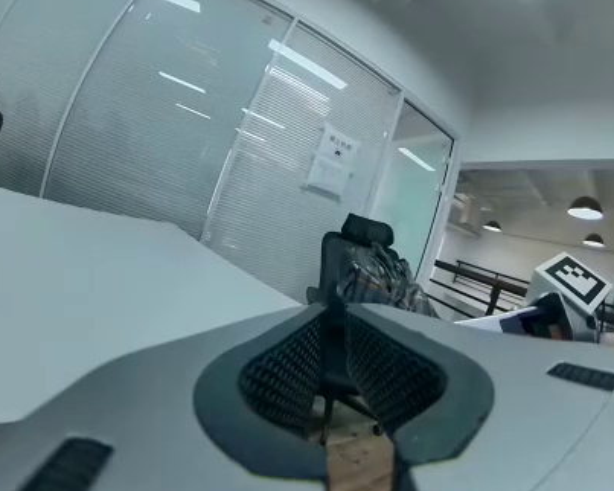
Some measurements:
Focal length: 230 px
Input: Let me know how far beyond pixel [399, 115] pixel [538, 192] sits along the viewing direction.
1) 2.12 m
2) 0.93 m
3) 0.61 m
4) 1.40 m
Output: 1) 2.12 m
Input: what is distance of pixel [255, 64] to the camera
1) 0.72 m
2) 1.93 m
3) 1.18 m
Output: 3) 1.18 m
Input: closer to camera: pixel [374, 156] or pixel [162, 325]?
1) pixel [162, 325]
2) pixel [374, 156]
Output: 1) pixel [162, 325]
Input: Give the depth of pixel [323, 183] relative to the camera.
1) 2.55 m
2) 1.59 m
Output: 2) 1.59 m
Input: What distance is there between pixel [323, 183] and pixel [374, 156]?
1) 0.51 m
2) 0.84 m
3) 1.39 m
4) 0.31 m
Output: 1) 0.51 m
Input: Guess how far pixel [418, 14] is from the lens.
1) 0.84 m
2) 0.50 m
3) 0.30 m
4) 1.40 m
Output: 4) 1.40 m
Input: Distance between pixel [538, 192] and pixel [418, 14] please
1) 5.14 m
2) 2.99 m
3) 1.74 m
Output: 1) 5.14 m
